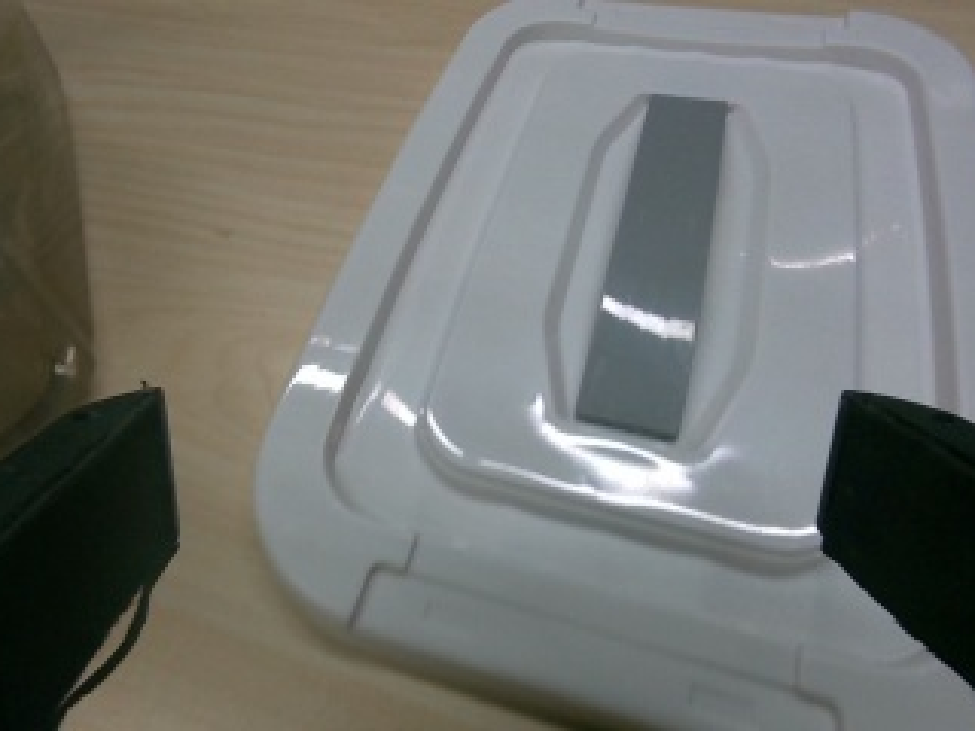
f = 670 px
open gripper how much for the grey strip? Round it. 1 inch
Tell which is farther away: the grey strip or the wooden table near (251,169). the wooden table
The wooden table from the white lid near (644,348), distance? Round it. 6 inches
